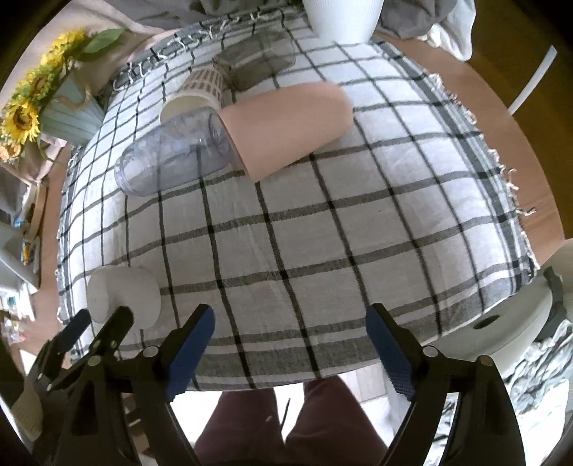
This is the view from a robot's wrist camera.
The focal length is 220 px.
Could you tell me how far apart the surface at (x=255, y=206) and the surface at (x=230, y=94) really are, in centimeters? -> ~17.6 centimeters
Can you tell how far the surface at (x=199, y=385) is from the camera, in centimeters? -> It's roughly 17.6 centimeters from the lens.
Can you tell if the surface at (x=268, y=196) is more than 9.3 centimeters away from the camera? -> yes
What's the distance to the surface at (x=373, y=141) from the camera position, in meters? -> Maybe 0.198 meters.
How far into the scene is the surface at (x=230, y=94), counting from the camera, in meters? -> It's roughly 0.236 meters from the lens.
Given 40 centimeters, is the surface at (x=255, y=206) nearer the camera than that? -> yes
